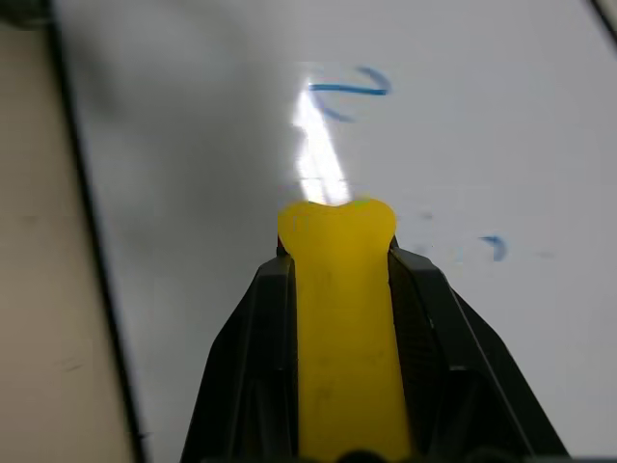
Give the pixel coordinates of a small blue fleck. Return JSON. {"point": [495, 246]}
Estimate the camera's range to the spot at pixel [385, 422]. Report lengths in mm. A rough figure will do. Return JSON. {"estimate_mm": 72}
